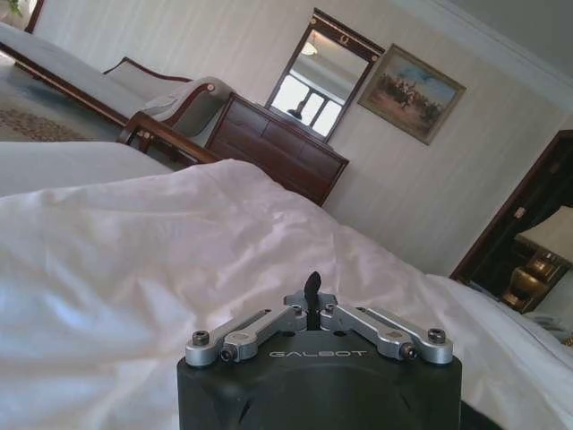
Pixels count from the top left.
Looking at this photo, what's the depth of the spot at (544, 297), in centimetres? 235.8
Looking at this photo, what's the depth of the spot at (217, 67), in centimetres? 332.3
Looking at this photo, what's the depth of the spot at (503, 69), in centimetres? 319.5
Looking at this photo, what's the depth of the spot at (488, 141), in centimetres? 333.2
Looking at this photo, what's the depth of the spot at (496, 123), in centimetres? 329.4
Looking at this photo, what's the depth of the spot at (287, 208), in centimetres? 119.4
